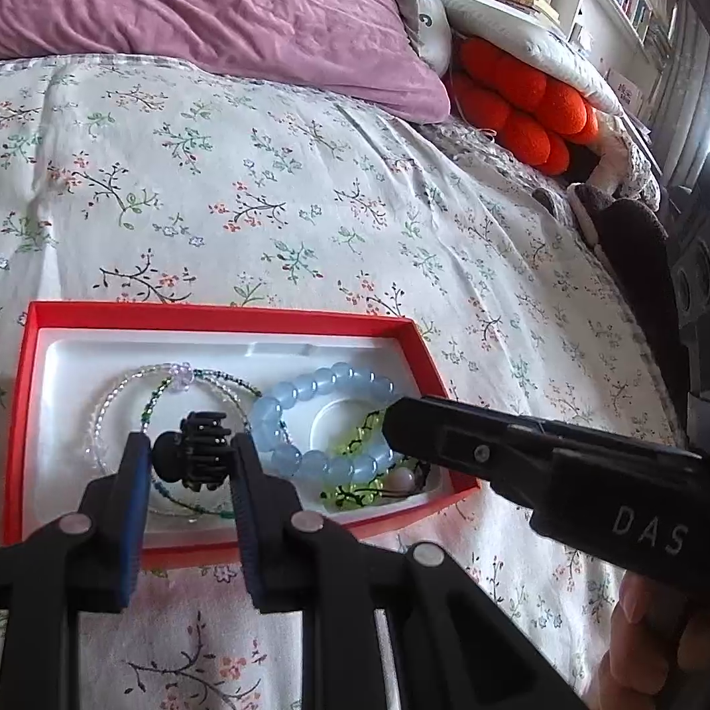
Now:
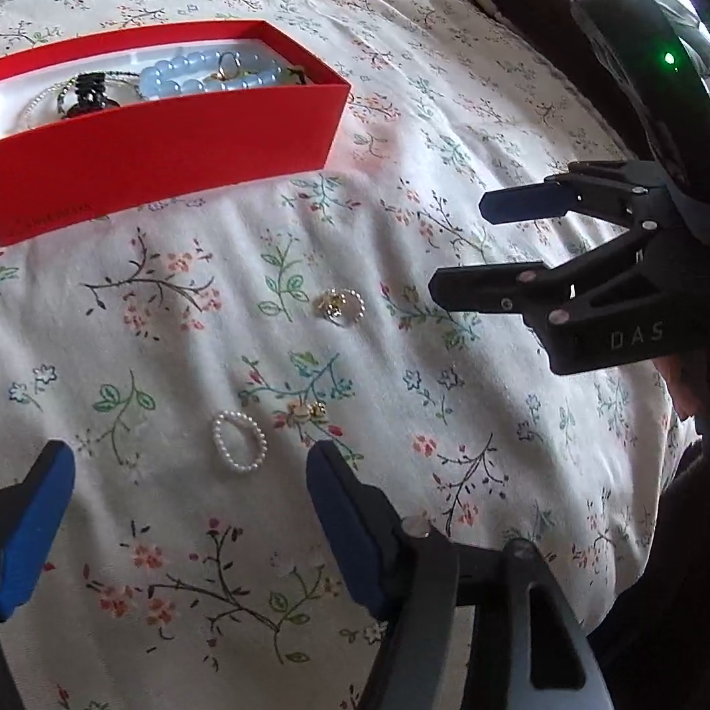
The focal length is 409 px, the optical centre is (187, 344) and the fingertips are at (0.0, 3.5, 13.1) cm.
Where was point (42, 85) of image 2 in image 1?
[126, 358]
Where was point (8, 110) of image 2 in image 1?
[72, 390]
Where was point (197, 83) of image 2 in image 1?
[322, 459]
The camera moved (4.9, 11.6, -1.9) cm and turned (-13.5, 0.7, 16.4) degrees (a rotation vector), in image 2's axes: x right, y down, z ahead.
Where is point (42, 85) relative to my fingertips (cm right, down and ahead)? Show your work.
Same point in image 1: (126, 358)
Lens distortion: too large to triangulate
Depth by eye ≈ 17.6 cm
Right of the camera ≈ -7.7 cm
Down from the camera ≈ -13.8 cm
Offset = (right, down, depth) - fingertips = (-7.7, -13.8, 17.6) - (0.0, 3.5, 13.1) = (-7.7, -17.3, 4.5) cm
Between the fingers? no
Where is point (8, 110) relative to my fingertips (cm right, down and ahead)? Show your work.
Same point in image 1: (72, 390)
Lens distortion: too large to triangulate
Depth by eye ≈ 16.8 cm
Right of the camera ≈ -9.1 cm
Down from the camera ≈ -11.9 cm
Offset = (right, down, depth) - fingertips = (-9.1, -11.9, 16.8) - (0.0, 3.5, 13.1) = (-9.1, -15.4, 3.7) cm
Between the fingers? no
